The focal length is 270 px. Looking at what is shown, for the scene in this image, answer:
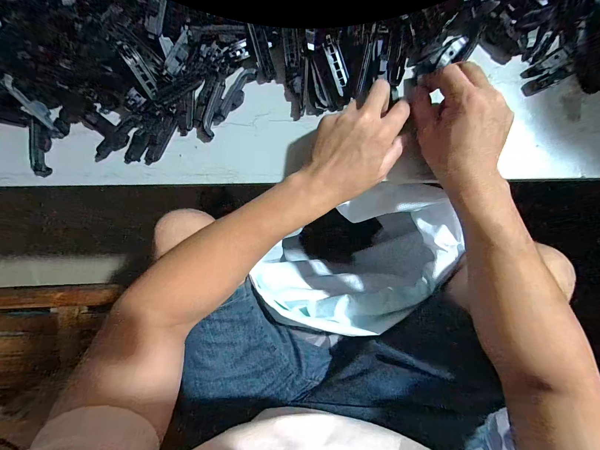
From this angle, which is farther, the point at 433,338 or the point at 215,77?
the point at 433,338

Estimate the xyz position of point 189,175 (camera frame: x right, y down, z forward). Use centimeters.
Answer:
(-14.2, -6.4, 34.0)

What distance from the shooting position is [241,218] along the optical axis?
29.7cm

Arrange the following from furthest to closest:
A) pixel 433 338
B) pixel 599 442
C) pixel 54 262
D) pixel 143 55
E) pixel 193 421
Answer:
pixel 54 262 > pixel 433 338 > pixel 193 421 > pixel 143 55 > pixel 599 442

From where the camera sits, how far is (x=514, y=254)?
278mm

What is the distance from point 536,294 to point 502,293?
0.032 metres

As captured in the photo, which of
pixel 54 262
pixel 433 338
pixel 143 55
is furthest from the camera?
pixel 54 262

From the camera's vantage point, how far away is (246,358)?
0.382 metres

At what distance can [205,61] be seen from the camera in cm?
33.1

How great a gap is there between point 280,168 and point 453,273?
0.308 meters

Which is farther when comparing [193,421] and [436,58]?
[193,421]

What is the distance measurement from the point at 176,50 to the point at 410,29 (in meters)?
0.277

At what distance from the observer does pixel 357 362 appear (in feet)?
1.424

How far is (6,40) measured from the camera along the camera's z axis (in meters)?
0.290

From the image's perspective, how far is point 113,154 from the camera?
0.344 meters

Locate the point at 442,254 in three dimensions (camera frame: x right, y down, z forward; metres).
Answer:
(0.228, 0.047, 0.426)

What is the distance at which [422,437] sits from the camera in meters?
0.356

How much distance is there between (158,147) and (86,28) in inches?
5.64

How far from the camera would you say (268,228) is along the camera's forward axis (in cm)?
28.2

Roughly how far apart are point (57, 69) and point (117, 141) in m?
0.096

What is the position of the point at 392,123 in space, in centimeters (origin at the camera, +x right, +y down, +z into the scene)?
(9.5, -10.5, 27.4)

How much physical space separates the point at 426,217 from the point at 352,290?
20.8cm

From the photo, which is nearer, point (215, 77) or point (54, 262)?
point (215, 77)
